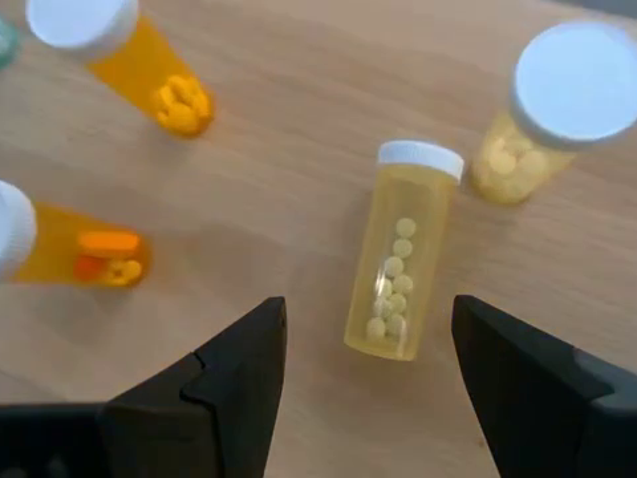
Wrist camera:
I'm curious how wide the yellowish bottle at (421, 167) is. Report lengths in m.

It measures about 0.024 meters.

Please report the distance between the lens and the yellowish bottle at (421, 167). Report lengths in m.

Looks like 0.127 meters.

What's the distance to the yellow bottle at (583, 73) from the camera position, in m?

0.086 meters, roughly.

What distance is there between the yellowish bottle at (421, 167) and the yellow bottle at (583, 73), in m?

approx 0.049 meters

